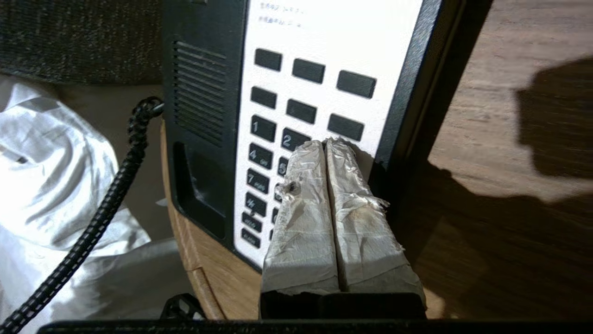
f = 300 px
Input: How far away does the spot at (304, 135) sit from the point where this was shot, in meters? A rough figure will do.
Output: Roughly 0.13 meters
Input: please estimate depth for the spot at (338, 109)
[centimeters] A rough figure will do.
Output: Roughly 12 centimeters
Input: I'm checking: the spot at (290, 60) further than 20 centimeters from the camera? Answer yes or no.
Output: No
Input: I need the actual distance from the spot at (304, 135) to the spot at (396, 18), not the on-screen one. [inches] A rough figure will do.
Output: Roughly 2 inches
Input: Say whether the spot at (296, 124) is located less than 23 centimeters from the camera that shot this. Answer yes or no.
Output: Yes
